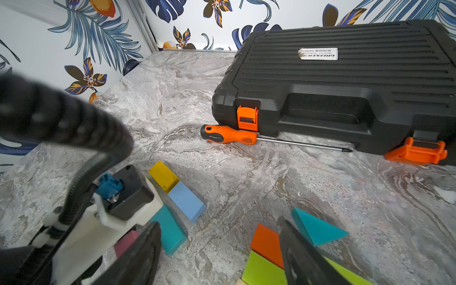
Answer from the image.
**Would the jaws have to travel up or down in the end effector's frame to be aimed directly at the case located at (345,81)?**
Move up.

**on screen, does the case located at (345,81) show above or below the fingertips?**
The case located at (345,81) appears above the fingertips in the picture.

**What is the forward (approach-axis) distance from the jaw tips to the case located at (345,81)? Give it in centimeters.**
That'd be 19 centimeters.

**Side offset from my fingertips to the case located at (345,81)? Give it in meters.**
About 0.19 meters to the right, I think.

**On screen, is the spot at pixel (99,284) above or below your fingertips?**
The spot at pixel (99,284) appears below the fingertips in the 2D image.

